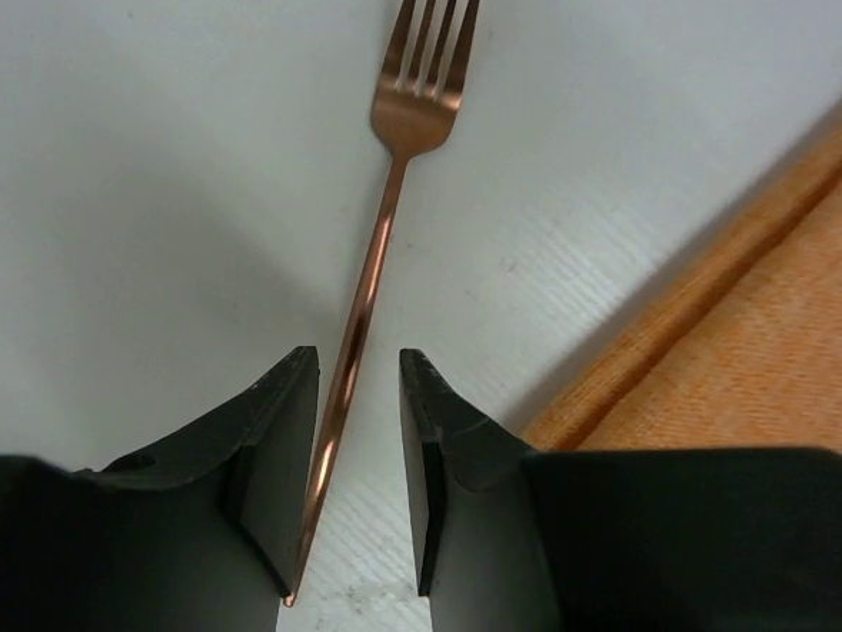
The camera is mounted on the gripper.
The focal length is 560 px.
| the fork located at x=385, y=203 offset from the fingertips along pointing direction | 0.050 metres |
